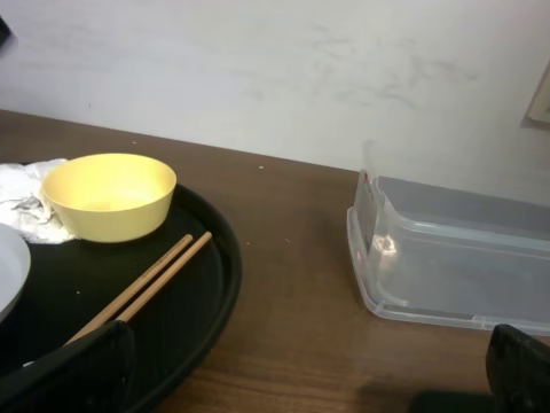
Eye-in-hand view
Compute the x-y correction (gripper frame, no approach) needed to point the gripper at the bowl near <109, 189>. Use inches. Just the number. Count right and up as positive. (-8.8, -3.3)
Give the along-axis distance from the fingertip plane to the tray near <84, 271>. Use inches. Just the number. 7.7
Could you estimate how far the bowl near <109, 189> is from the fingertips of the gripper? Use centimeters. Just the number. 38.9
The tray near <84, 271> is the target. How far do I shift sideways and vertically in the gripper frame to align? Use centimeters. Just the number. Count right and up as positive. (-19.7, -11.6)
